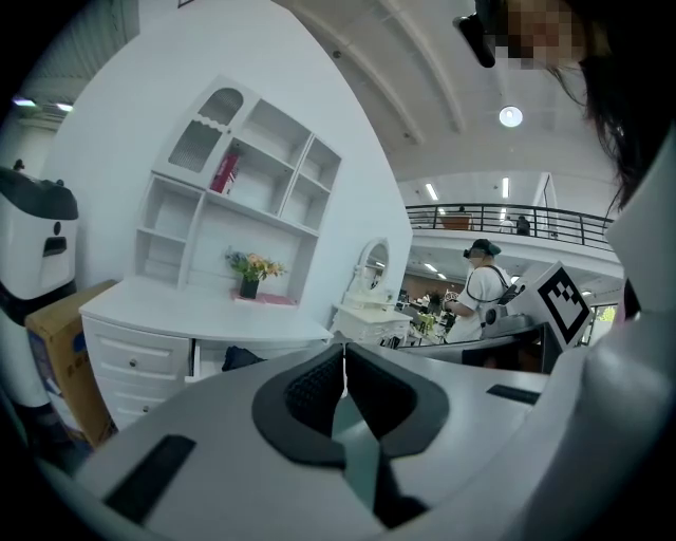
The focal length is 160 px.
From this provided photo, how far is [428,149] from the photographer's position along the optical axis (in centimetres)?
439.3

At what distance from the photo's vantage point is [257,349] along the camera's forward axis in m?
0.618

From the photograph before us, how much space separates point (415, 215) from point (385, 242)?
401.2 centimetres

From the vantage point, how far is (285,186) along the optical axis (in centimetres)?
88.3

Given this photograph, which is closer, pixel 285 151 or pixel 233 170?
pixel 233 170

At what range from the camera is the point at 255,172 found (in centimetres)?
89.8

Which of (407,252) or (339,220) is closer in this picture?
(339,220)

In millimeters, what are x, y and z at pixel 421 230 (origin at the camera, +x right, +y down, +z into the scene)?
(2348, -1064, 4253)

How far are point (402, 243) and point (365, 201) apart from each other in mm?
1101

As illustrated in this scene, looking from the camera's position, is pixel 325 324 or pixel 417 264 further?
pixel 417 264

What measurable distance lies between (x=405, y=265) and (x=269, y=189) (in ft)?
7.614

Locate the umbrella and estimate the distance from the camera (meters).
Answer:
(241, 359), 0.422 meters

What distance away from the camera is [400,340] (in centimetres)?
183.3

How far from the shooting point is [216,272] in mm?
840

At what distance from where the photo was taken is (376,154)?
1701 millimetres

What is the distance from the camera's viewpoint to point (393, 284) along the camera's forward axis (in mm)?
2392

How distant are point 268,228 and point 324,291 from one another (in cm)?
74.7

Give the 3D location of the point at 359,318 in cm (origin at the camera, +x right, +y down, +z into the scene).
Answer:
(16.2, 43.8, 132.3)
